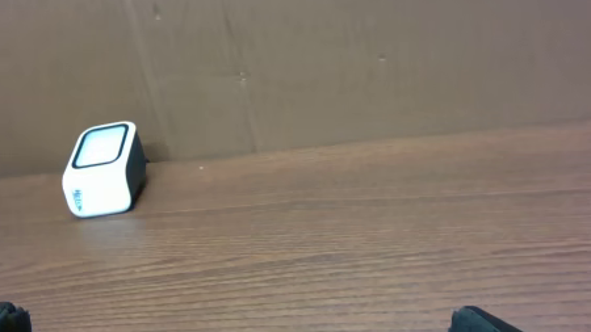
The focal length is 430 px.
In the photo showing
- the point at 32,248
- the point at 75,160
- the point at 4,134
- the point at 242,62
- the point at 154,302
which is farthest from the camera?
the point at 4,134

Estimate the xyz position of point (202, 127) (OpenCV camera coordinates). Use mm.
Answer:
(-146, -60, 657)

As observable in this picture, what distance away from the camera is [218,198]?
21.47 inches

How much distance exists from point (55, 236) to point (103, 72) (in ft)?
0.87

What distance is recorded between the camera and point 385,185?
514mm

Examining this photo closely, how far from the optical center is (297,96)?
618 millimetres

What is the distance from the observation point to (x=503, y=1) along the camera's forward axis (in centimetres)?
53.7

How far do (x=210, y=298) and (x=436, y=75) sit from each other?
1.347 feet

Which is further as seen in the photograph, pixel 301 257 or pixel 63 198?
pixel 63 198

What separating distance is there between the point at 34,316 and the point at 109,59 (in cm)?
39.3

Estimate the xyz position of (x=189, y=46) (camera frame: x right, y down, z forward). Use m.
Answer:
(-0.152, -0.172, 0.600)

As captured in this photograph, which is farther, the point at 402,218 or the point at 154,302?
the point at 402,218

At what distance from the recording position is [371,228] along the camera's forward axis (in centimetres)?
44.0

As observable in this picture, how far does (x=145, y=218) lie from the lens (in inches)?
20.69

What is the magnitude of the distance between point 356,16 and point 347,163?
190 mm

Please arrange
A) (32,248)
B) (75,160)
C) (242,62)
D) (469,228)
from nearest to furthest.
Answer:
1. (469,228)
2. (32,248)
3. (75,160)
4. (242,62)

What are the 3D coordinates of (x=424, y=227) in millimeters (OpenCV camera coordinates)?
(125, 60, 431)

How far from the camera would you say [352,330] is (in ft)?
1.07

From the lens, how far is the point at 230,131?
655 millimetres

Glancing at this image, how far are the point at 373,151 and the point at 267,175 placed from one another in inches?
5.92

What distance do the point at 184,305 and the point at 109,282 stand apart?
99mm

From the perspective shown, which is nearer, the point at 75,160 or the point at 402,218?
the point at 402,218

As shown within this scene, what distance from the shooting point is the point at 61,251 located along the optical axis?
481 millimetres
